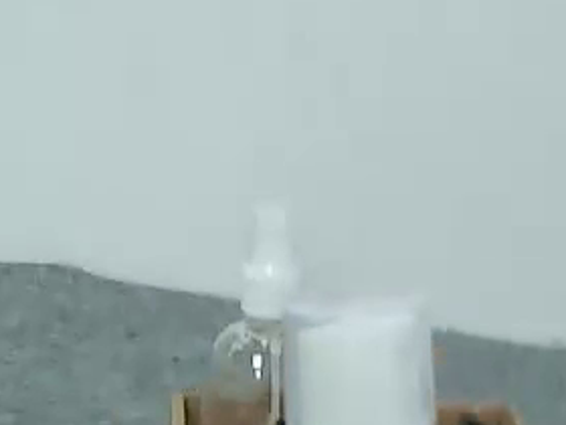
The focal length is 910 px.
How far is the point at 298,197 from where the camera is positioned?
0.58 meters

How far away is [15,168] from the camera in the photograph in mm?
590

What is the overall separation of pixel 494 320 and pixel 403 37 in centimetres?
20.3

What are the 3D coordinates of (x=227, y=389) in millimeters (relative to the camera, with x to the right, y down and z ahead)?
(-23, 73, 378)

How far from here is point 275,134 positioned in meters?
0.55

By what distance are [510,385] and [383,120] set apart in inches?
6.98

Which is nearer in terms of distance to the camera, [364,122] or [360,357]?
[360,357]

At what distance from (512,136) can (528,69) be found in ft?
0.14

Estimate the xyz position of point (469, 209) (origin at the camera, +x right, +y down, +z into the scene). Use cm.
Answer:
(11.5, -0.3, 55.8)

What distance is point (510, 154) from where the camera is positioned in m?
0.54

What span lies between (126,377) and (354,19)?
0.764 feet

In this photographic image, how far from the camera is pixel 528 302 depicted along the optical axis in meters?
0.59

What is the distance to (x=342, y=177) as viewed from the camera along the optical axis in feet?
1.84

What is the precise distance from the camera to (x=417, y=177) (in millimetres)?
553

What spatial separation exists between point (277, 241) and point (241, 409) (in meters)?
0.07

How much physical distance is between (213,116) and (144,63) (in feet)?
0.15

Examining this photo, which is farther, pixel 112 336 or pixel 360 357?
pixel 112 336

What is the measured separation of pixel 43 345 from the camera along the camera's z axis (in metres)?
0.53

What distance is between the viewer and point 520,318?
0.60 m

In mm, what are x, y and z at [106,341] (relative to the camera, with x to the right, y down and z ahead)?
(-101, 74, 539)
